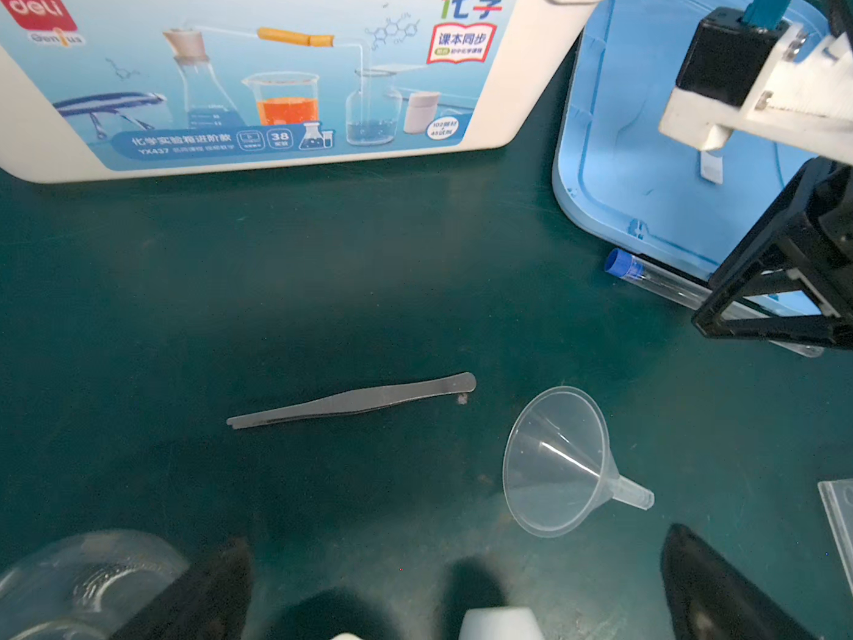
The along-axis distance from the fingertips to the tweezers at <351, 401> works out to 4.0in.
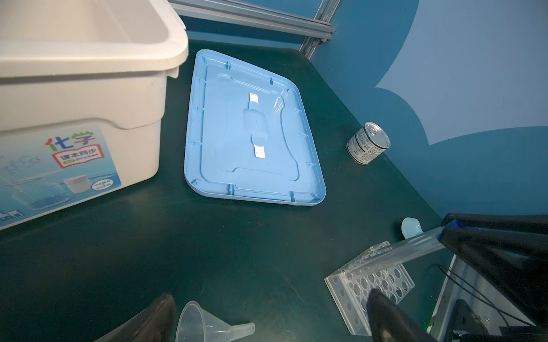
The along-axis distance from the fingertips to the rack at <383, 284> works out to 5.4in.
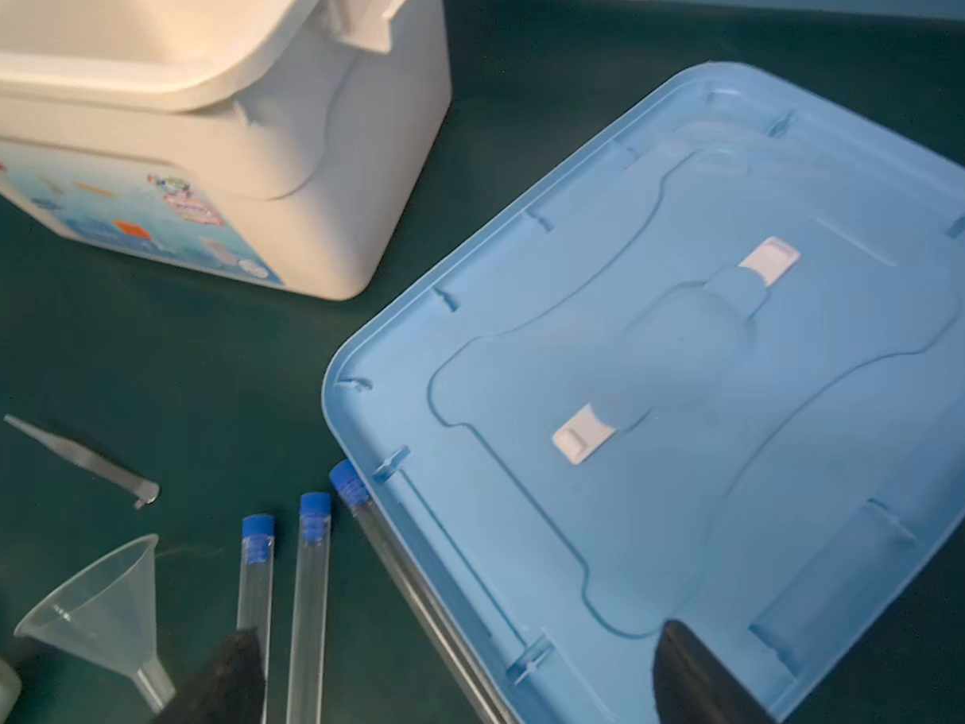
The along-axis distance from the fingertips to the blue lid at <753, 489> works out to 5.0in.
